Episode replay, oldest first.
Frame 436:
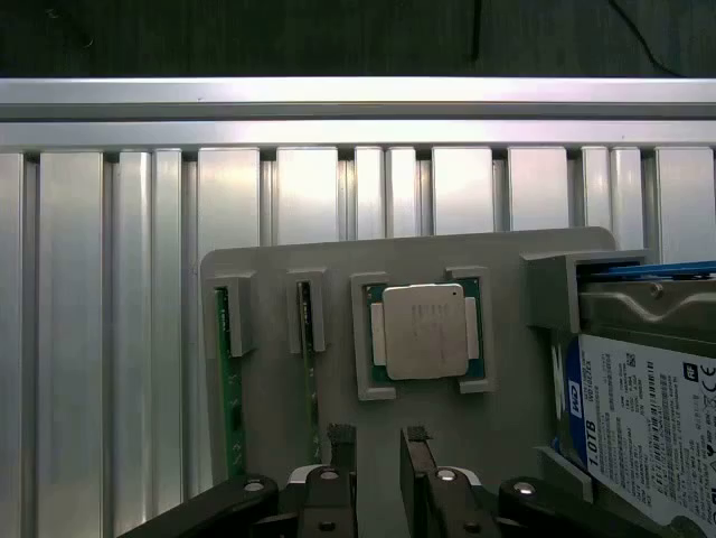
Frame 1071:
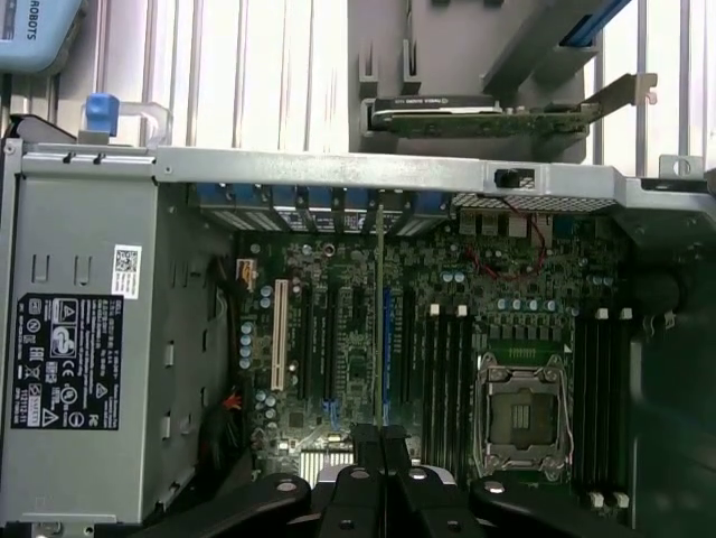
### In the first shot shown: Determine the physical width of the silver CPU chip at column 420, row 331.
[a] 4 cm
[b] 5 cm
a

